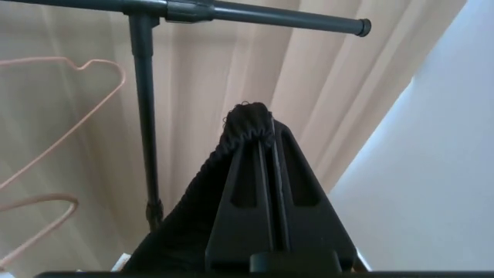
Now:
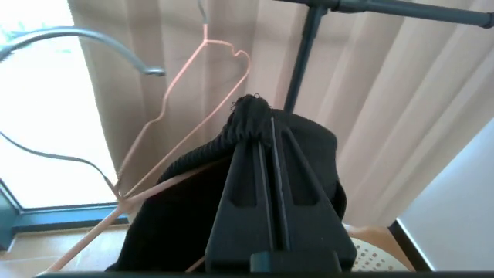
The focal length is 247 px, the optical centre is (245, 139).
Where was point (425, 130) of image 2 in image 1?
[336, 123]
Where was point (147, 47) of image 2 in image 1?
out of view
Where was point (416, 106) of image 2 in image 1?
[324, 102]
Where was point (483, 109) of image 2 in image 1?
[384, 98]
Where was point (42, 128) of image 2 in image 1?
out of view
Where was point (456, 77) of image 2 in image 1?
[357, 71]
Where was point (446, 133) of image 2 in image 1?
[356, 123]
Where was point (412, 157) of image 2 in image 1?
[328, 148]
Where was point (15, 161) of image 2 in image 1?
out of view
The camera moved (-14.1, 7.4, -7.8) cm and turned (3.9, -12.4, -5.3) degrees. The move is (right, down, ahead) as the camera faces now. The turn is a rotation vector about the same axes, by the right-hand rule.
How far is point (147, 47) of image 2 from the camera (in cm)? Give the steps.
Match in image 1: out of view, so can't triangulate
Depth by eye ≈ 55.9 cm
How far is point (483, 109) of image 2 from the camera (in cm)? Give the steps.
Match in image 1: (384, 98)
Lens distortion: too large to triangulate
Depth by eye ≈ 91.5 cm
